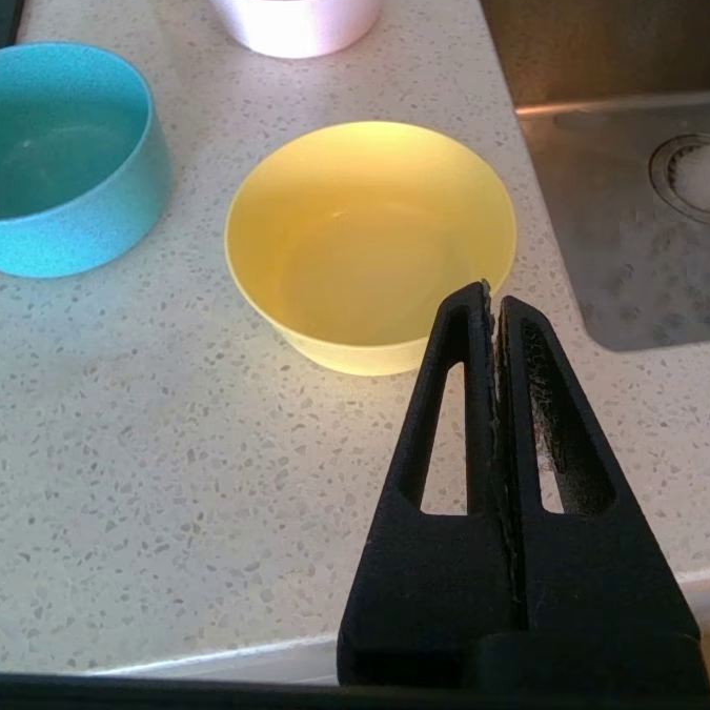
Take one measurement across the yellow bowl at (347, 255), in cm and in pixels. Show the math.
Real size ≈ 11.9 cm
Opposite edges: (273, 326), (464, 145)
Apparent size = √((464 - 273)² + (326 - 145)²) = 263 px
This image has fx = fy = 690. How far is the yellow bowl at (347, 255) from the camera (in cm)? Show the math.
Depth = focal length · real size / apparent size = 690 · 11.9 / 263 = 31.2 cm
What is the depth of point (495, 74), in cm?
39.6
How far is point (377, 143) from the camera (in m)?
0.325
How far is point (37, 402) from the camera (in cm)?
29.2
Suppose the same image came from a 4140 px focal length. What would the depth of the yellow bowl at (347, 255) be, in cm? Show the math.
Depth = focal length · real size / apparent size = 4140 · 11.9 / 263 = 187.3 cm
